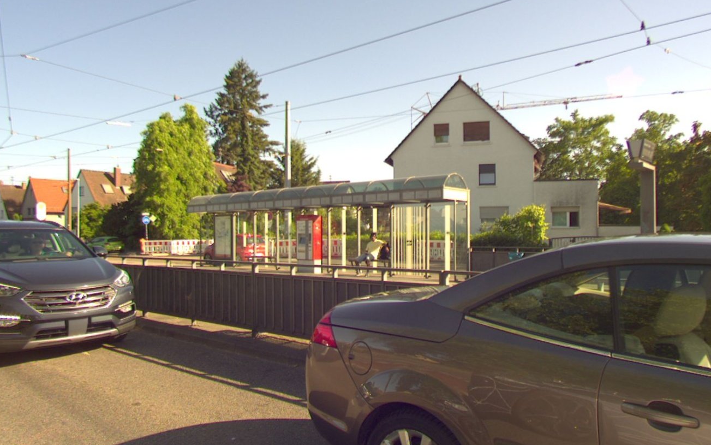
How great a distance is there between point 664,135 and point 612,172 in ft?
42.6

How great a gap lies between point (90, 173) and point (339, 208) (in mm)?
64359

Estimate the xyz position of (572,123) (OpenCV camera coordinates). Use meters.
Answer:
(21.85, -9.66, 54.94)

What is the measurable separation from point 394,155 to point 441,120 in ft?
12.8

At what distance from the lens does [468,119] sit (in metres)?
36.2

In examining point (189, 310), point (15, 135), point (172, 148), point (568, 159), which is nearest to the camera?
point (189, 310)

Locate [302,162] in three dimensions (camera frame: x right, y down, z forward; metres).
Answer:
(-6.36, -6.92, 64.89)

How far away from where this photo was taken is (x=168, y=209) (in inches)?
1758

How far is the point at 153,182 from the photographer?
4515 centimetres

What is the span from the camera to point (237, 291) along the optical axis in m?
7.25

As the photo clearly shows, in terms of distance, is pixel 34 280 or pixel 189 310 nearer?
pixel 34 280

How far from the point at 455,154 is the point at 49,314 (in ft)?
106

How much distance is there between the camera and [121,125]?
36711mm

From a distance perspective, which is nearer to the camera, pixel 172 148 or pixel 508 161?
pixel 508 161

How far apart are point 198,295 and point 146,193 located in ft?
133

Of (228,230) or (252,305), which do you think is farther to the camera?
(228,230)

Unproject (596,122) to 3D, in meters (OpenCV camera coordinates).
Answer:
(24.05, -9.75, 54.53)

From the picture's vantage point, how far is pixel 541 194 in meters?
34.7

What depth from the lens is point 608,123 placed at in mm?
53175

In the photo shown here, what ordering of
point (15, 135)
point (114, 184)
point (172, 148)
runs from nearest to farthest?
point (15, 135) → point (172, 148) → point (114, 184)

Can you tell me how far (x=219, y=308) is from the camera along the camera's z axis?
24.6ft

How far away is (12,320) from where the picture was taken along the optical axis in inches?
238

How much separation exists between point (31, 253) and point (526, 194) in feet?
103
